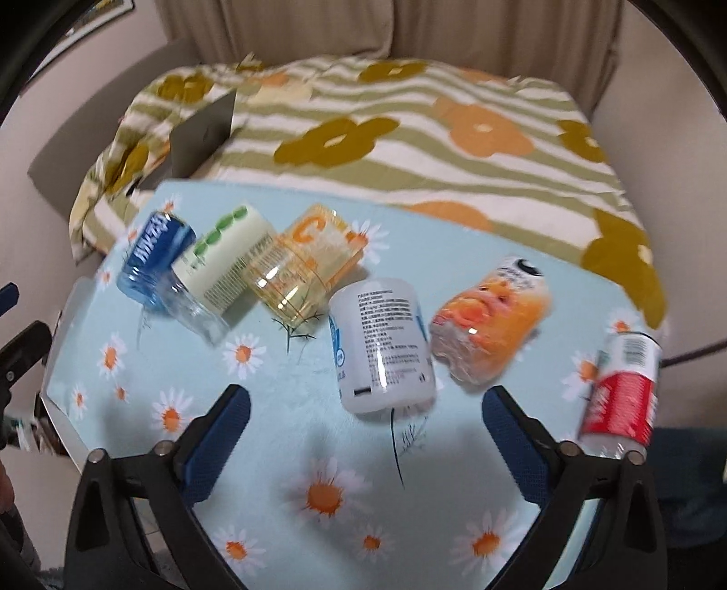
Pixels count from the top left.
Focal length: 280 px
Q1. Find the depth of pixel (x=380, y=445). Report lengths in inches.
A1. 7.3

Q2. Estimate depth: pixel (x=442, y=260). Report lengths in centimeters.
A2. 24.0

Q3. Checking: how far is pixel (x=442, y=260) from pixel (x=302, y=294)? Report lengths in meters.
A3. 0.127

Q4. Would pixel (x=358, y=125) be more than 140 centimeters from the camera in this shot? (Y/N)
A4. N

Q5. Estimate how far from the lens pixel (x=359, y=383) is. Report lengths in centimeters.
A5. 15.1

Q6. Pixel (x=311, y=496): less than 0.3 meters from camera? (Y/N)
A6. Y

